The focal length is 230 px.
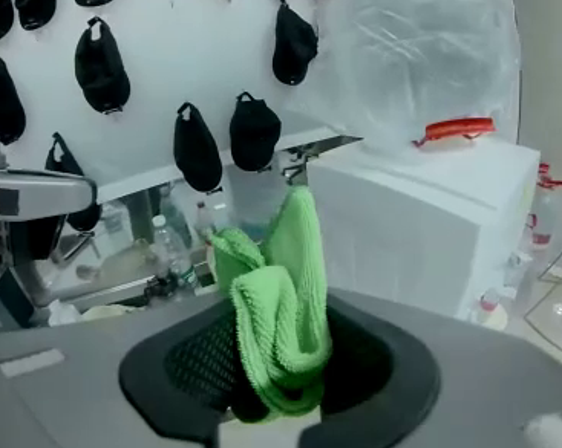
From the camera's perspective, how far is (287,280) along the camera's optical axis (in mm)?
99

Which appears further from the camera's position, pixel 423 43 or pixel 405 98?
pixel 405 98

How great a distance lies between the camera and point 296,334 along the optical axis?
0.306ft

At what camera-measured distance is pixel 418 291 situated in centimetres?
24.9

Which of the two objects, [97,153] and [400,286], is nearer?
[400,286]

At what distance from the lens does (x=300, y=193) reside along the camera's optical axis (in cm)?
11.3

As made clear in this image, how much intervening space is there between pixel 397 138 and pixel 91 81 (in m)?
0.706

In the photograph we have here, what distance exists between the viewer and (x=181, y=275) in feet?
2.122

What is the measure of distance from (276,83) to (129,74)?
465 millimetres

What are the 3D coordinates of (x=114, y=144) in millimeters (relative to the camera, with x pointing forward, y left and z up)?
(562, 493, 213)

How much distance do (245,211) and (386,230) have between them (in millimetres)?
806

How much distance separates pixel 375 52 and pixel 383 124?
0.089 metres

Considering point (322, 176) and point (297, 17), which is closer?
point (322, 176)

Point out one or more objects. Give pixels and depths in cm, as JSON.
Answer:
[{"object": "cloth", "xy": [282, 294], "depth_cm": 9.5}, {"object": "dispenser", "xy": [440, 225], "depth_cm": 19.2}]

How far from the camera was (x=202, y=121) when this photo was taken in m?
0.611

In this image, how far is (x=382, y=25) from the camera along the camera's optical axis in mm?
164

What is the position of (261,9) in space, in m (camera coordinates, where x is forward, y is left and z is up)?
(0.545, 0.067, 0.683)

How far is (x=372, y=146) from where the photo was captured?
297 millimetres
